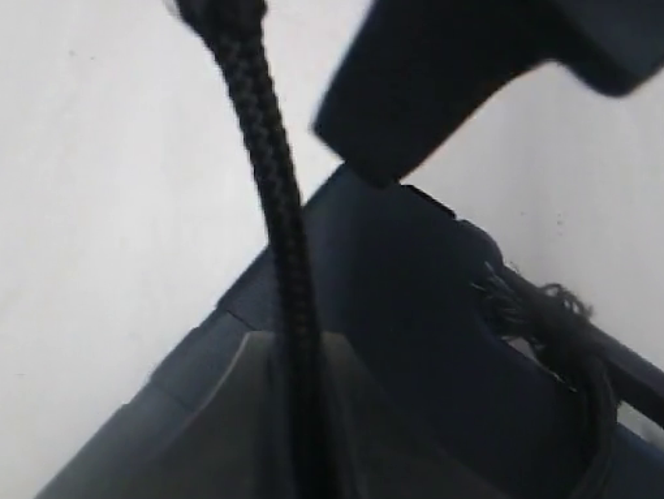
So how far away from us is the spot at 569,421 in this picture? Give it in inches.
Close to 9.8 inches.
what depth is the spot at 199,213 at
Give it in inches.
It's 13.8 inches away.
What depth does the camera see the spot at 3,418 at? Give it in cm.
29.3 centimeters or so.
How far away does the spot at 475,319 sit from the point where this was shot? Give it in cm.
Depth: 26.3 centimeters.
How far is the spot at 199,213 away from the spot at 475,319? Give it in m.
About 0.166 meters.
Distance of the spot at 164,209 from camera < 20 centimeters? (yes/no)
no
